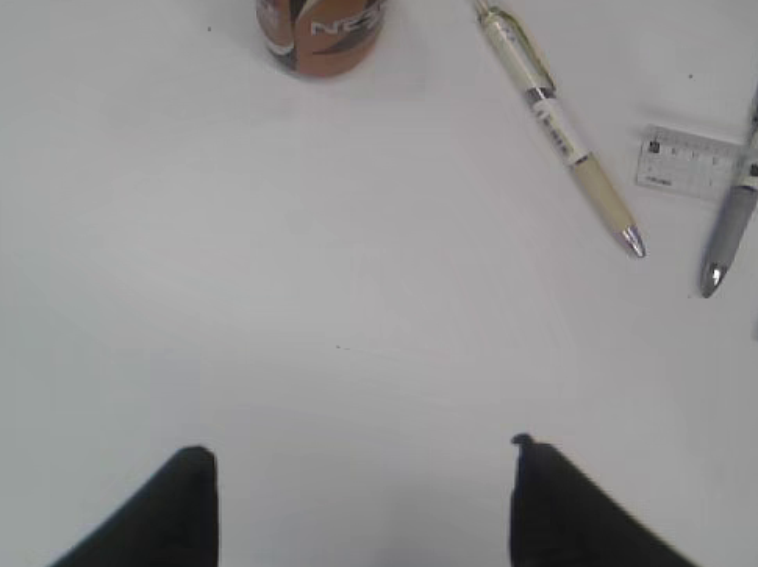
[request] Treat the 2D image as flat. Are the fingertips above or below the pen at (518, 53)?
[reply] below
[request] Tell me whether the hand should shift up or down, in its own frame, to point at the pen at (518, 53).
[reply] up
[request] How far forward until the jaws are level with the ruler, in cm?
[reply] 27.0
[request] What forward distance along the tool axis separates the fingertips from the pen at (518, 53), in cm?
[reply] 28.2
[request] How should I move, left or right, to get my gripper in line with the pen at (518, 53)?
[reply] right
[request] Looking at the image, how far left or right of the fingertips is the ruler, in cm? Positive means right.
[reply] 15.3
